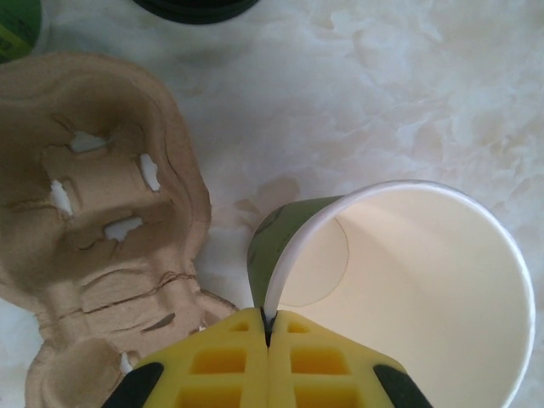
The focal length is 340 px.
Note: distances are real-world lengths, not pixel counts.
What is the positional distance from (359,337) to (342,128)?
117mm

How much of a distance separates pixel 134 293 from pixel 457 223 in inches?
5.23

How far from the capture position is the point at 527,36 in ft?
0.699

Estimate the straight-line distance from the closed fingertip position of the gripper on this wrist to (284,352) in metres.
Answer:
0.025

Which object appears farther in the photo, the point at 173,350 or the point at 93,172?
the point at 93,172

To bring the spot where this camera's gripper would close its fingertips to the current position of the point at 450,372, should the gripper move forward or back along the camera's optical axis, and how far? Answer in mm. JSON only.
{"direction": "forward", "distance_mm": 26}

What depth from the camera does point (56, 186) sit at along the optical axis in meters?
0.179

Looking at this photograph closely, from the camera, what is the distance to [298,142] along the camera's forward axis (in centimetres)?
19.9

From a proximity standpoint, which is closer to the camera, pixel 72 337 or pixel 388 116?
pixel 72 337

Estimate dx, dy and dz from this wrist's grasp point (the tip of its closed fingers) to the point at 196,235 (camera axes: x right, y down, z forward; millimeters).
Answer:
(-32, -21, 58)

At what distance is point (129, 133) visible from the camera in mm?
182

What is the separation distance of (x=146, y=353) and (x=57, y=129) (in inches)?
5.18

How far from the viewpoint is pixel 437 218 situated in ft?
0.376

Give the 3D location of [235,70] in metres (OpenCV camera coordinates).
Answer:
(-0.017, -0.077, 0.190)

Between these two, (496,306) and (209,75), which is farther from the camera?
(209,75)

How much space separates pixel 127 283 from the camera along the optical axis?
0.149 m

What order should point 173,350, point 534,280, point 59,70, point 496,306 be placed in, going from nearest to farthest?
point 173,350, point 496,306, point 59,70, point 534,280

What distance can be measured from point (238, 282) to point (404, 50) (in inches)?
6.82

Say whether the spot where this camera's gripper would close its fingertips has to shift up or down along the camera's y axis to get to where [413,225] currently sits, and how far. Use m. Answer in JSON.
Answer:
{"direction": "up", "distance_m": 0.027}

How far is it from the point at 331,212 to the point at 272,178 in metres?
0.112

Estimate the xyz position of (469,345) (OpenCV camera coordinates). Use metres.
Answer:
(0.073, 0.049, 0.118)

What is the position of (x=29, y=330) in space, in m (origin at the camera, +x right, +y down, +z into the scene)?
(-0.134, 0.070, 0.187)

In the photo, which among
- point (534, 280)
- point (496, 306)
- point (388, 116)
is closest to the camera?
point (496, 306)

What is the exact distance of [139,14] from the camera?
179 millimetres

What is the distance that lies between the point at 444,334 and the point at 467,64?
172mm

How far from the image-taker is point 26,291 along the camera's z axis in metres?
0.144

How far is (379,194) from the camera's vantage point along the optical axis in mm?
93
